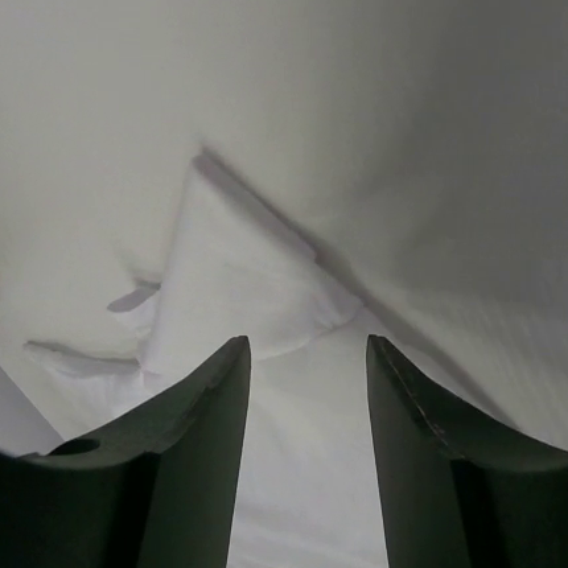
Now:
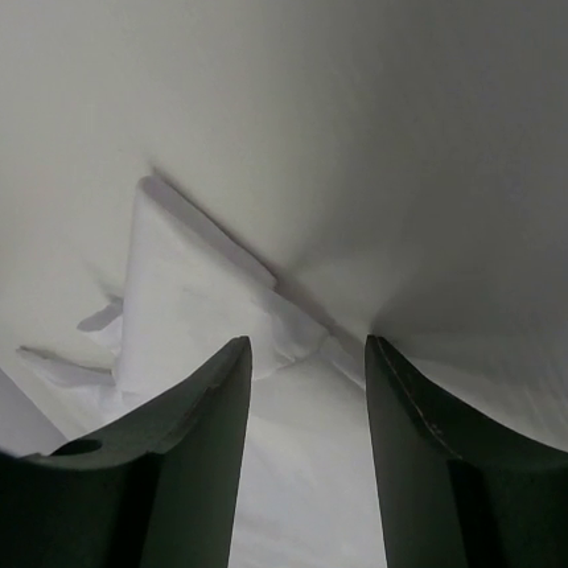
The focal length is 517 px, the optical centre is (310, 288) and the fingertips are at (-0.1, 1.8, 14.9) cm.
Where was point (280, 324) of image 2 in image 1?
[319, 293]
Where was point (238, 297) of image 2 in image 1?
[278, 271]
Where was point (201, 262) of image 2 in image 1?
[243, 238]
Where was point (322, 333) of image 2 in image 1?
[358, 304]
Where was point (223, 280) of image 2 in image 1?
[264, 255]
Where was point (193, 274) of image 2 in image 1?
[236, 249]
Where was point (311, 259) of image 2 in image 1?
[349, 233]
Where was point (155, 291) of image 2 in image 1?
[191, 269]
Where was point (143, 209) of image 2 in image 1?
[195, 185]
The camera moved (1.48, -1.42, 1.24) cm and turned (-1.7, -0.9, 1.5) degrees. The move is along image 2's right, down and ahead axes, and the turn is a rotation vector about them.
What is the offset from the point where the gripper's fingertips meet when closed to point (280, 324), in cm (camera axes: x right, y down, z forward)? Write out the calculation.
Same point in image 1: (319, 293)
Lens distortion: small
With the camera's turn undone = (319, 293) rotated by (1.7, 0.9, -1.5) degrees = (327, 277)
Parallax in x = 327 − 280 = 47 px
Pixels from centre = 327 − 310 = 17 px
Depth = (focal length × move right − pixels from centre × move ahead) / parallax = (517 × 1.48 − 17 × 1.24) / 47 = (765.16 − 21.08) / 47 = 744.08 / 47 = 15.8 cm
Right of the camera = (x − centre x) × depth / focal length = (280 − 310) × 15.8 / 517 = -0.9 cm
Down from the camera = (y − centre y) × depth / focal length = (324 − 288) × 15.8 / 517 = 1.1 cm
From the fingertips = (right, down, depth) − fingertips = (-0.9, 1.1, 15.8) − (-0.1, 1.8, 14.9) = (-0.8, -0.7, 0.9) cm
Between the fingers? maybe
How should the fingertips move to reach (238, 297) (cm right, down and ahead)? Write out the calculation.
Same point in image 1: (278, 271)
Lens distortion: small
With the camera's turn undone = (278, 271) rotated by (1.7, 0.9, -1.5) degrees = (285, 256)
Parallax in x = 285 − 238 = 47 px
Pixels from centre = 285 − 310 = -25 px
Depth = (focal length × move right − pixels from centre × move ahead) / parallax = (517 × 1.48 − (-25) × 1.24) / 47 = (765.16 − (-31)) / 47 = 796.16 / 47 = 16.9 cm
Right of the camera = (x − centre x) × depth / focal length = (238 − 310) × 16.9 / 517 = -2.4 cm
Down from the camera = (y − centre y) × depth / focal length = (297 − 288) × 16.9 / 517 = 0.3 cm
From the fingertips = (right, down, depth) − fingertips = (-2.4, 0.3, 16.9) − (-0.1, 1.8, 14.9) = (-2.3, -1.5, 2.0) cm
Between the fingers? no
